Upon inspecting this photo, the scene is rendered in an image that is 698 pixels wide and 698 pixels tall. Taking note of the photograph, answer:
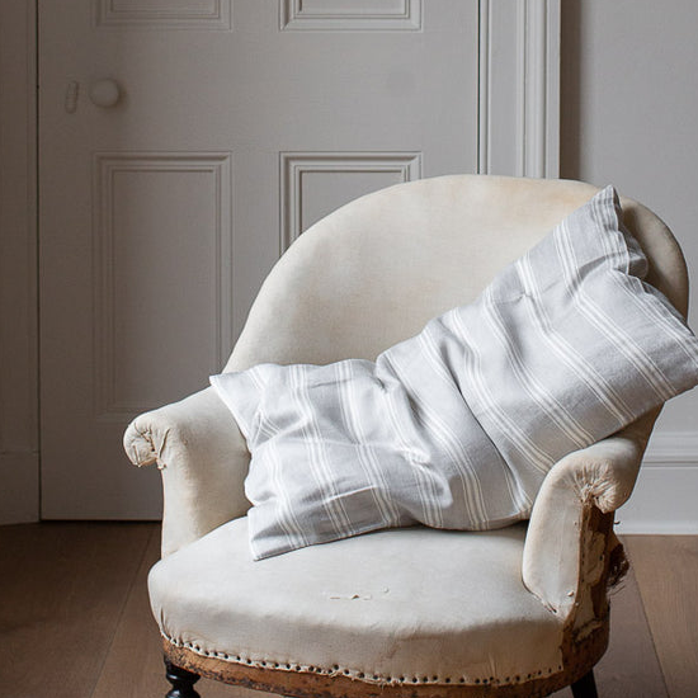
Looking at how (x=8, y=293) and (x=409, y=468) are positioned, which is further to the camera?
(x=8, y=293)

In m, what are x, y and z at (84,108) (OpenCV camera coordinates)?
(-0.57, -0.52, 3.10)

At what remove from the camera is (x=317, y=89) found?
10.1 feet

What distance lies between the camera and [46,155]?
3.11 m

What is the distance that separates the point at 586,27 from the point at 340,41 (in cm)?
52

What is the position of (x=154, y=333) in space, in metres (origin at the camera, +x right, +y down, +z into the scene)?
(-0.43, -0.04, 3.19)

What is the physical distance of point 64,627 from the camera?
267 centimetres

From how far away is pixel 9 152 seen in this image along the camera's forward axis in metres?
3.10

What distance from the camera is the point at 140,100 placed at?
3100mm

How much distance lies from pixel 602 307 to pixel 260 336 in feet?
1.80

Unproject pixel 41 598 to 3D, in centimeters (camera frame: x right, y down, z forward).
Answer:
(-59, 47, 281)

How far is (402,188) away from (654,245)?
417 millimetres

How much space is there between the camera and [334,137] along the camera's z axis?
10.2 ft

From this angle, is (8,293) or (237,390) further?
(8,293)

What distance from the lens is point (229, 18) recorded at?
10.1 ft

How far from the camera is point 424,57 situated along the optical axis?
10.1 feet

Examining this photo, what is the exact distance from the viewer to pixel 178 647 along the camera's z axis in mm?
1994

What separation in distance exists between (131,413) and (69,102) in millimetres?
691

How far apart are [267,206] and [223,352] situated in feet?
1.10

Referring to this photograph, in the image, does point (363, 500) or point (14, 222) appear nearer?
point (363, 500)

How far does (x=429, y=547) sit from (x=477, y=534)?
0.10m
